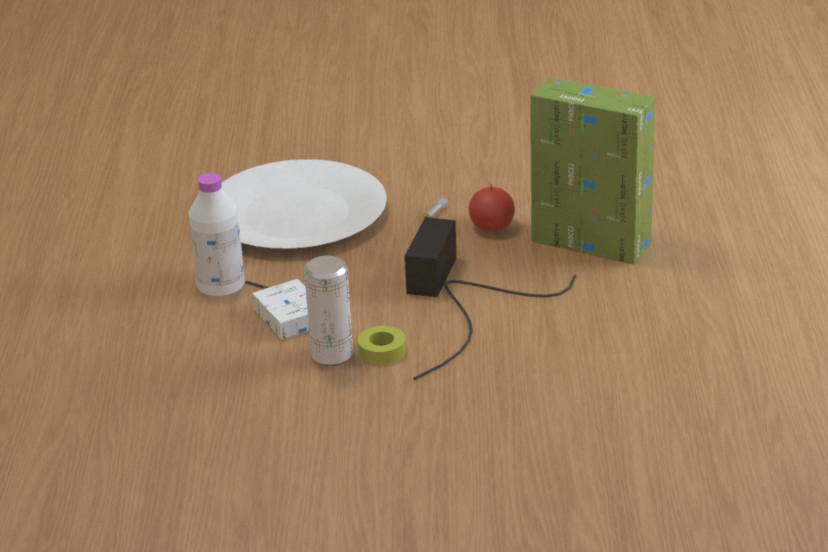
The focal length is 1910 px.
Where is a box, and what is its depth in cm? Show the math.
Position in the image: (592, 169)
Edge pixels: (588, 254), (593, 85)
Span in the image = √((593 − 588)² + (254 − 85)²) = 169 px
Physical span ≈ 23.4 cm
Distance from the camera = focal length × physical span / span in the image = 1910 × 23.4 / 169 = 264.5 cm
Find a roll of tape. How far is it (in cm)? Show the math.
Position in the image: (385, 351)
Edge pixels: (358, 345), (404, 345)
Span in the image = 404 − 358 = 46 px
Physical span ≈ 5.9 cm
Distance from the camera = focal length × physical span / span in the image = 1910 × 5.9 / 46 = 245.0 cm
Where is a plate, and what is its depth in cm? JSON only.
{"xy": [304, 203], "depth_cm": 275.1}
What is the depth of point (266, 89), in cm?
308.7
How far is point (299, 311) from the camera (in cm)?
246.0
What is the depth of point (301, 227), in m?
2.69
